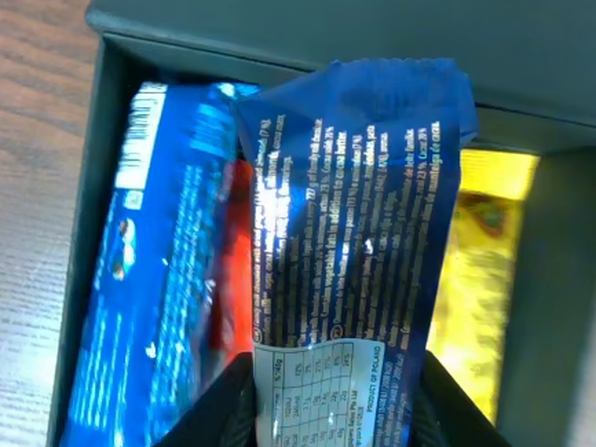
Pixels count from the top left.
The surface at (30, 80) appears at a camera distance of 22.3 cm.
From the viewpoint of this photo, the surface at (426, 418) is 7.1 cm away.
The Euclidean distance from the surface at (120, 194) to the surface at (534, 142) measures 16.5 cm.
